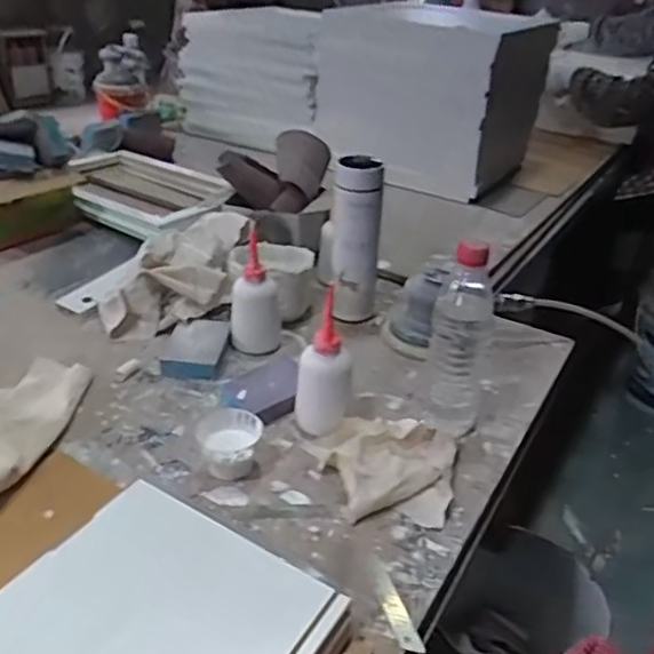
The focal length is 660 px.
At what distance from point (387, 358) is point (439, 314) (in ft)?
0.566

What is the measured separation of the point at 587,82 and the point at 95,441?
1.545 m

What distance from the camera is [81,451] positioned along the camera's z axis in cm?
68.6

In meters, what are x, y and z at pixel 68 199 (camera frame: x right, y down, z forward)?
(-0.445, -0.219, 1.127)

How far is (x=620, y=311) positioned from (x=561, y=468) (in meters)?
0.540

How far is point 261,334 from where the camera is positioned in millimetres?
840

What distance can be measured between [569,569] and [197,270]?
2.867 feet

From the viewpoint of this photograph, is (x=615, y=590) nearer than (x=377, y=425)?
No

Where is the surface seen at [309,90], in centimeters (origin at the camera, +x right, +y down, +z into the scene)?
(-4.1, -54.7, 151.9)

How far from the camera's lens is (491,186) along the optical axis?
1320 millimetres

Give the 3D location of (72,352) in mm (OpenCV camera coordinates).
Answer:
(-332, 34, 856)

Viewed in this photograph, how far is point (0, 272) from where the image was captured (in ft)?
3.402

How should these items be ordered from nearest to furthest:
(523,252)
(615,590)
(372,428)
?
1. (372,428)
2. (523,252)
3. (615,590)

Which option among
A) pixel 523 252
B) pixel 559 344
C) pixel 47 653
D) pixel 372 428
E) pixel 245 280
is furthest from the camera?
pixel 523 252

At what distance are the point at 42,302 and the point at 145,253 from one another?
16.4 centimetres

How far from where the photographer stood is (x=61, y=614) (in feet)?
1.614

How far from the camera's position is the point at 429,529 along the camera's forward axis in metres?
0.614

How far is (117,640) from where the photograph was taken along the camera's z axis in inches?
19.25

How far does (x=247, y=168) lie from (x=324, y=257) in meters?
0.194

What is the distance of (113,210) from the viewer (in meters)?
1.159

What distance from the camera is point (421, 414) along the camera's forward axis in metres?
0.748

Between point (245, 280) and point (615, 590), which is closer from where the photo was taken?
point (245, 280)

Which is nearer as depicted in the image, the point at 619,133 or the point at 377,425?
the point at 377,425
